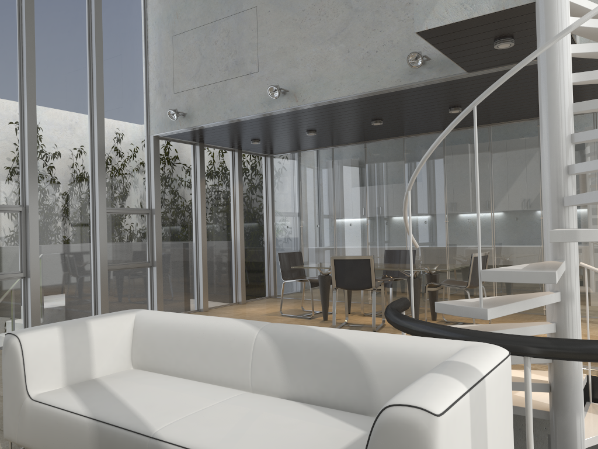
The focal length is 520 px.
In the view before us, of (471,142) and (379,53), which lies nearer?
(379,53)

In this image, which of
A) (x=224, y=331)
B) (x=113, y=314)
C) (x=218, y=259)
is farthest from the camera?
(x=218, y=259)

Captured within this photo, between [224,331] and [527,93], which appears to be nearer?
[224,331]

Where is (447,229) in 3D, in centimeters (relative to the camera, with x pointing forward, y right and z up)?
(781, 223, -7)

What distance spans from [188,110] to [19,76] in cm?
205

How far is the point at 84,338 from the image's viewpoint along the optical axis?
10.4ft

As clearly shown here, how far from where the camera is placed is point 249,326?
2.93 metres

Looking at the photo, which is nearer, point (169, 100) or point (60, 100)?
point (60, 100)

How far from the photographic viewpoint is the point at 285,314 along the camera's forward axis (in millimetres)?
7628

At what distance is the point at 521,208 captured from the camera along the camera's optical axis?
7.22m

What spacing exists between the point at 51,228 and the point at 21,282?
727mm

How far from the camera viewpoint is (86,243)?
674 centimetres

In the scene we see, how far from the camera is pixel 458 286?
643 cm

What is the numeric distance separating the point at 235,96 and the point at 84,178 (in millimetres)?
2236

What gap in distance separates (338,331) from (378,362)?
0.32 metres

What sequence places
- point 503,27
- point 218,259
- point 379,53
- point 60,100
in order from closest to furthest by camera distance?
point 503,27 < point 379,53 < point 60,100 < point 218,259

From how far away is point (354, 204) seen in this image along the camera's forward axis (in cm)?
875

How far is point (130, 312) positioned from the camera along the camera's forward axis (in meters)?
3.53

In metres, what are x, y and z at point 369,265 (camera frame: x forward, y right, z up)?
(6.22, 0.85, -0.49)

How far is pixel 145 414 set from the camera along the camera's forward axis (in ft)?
8.02

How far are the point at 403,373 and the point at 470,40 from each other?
290 cm

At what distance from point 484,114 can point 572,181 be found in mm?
3764

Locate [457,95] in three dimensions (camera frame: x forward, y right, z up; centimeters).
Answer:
(577, 177, 143)
